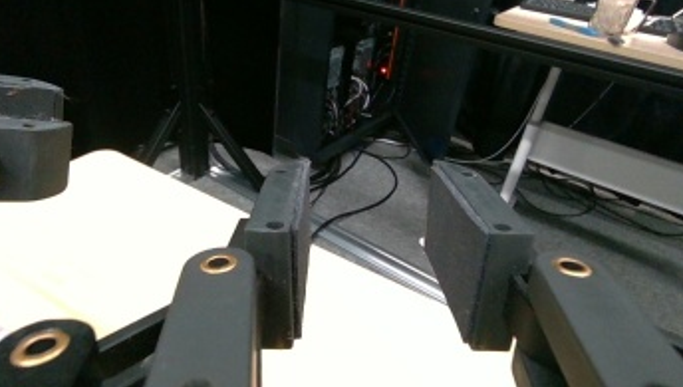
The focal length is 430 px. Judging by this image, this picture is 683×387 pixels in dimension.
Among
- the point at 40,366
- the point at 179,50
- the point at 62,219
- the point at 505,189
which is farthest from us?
the point at 505,189

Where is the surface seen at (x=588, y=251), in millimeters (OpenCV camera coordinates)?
(866, 202, 1525)

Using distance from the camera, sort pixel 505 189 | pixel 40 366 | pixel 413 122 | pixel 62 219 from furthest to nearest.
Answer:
pixel 413 122 > pixel 505 189 > pixel 62 219 > pixel 40 366

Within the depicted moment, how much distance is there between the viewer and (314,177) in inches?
66.33

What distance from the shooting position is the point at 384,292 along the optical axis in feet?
1.372

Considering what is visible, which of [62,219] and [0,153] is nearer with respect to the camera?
[0,153]

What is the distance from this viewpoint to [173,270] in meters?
0.414

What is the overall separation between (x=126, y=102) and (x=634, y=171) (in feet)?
5.324

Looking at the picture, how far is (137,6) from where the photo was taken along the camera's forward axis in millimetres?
1264

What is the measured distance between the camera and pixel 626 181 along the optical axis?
1.380 metres

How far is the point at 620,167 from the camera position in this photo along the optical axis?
137.1cm

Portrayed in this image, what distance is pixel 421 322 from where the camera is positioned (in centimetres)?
39.5

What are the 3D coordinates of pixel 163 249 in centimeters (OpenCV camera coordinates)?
(-18.1, 5.6, 43.6)

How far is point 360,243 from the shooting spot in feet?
4.588

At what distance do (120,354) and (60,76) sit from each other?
1363 millimetres

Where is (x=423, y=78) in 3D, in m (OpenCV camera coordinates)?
(0.327, -0.459, 1.711)

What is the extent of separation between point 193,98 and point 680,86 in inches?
48.79

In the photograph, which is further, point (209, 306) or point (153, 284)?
point (153, 284)

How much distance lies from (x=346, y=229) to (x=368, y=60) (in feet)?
2.682

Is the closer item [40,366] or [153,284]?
[40,366]

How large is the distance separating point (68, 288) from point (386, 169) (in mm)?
1510

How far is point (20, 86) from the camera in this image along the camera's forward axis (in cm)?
14.8

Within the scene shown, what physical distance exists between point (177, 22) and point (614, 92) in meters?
1.519
